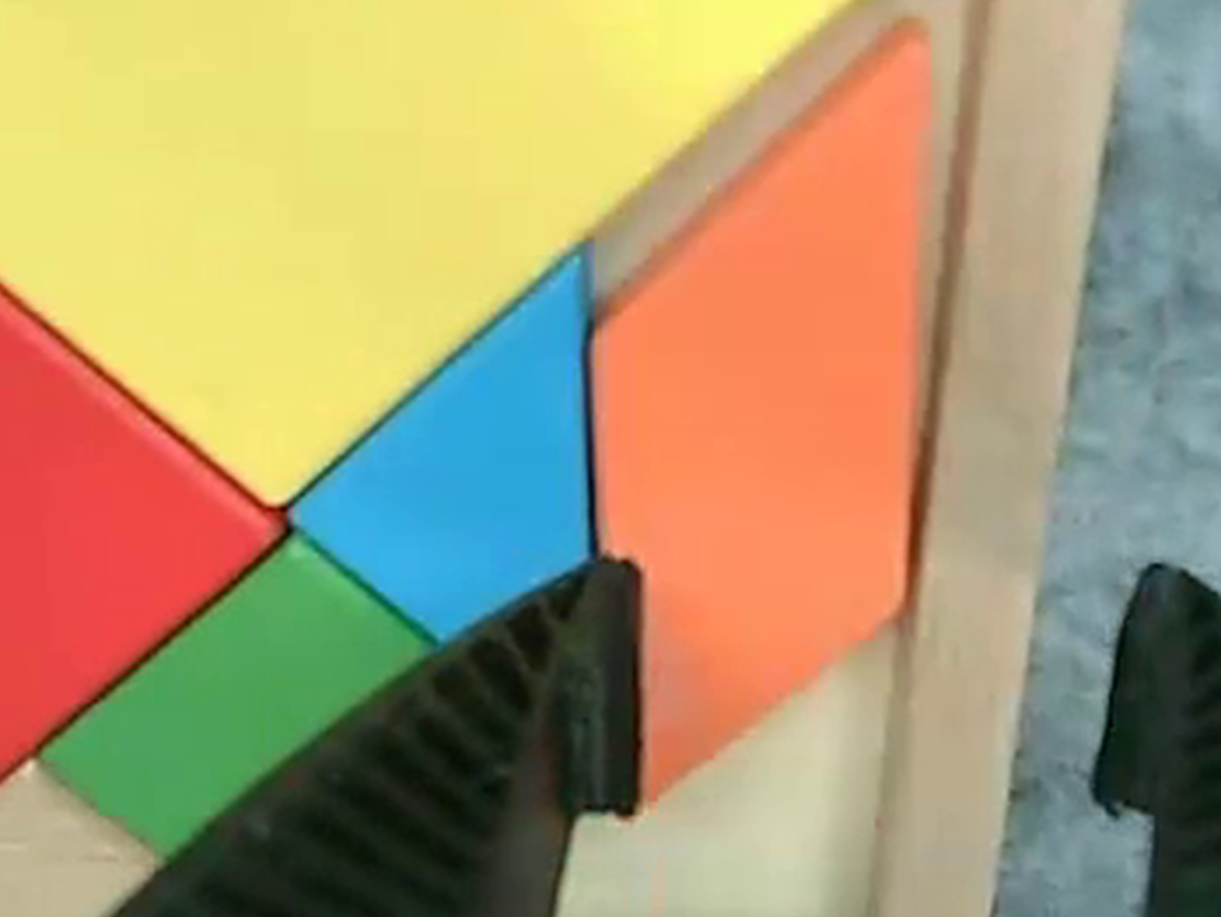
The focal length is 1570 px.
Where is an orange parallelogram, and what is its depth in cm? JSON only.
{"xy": [767, 400], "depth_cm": 12.7}
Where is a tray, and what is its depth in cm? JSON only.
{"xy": [1037, 173], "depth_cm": 11.9}
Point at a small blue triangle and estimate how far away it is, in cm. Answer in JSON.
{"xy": [453, 488], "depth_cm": 12.9}
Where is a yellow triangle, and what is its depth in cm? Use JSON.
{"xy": [295, 138], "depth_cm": 11.7}
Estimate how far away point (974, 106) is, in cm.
11.9
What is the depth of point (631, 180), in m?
0.117
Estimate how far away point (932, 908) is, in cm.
15.1
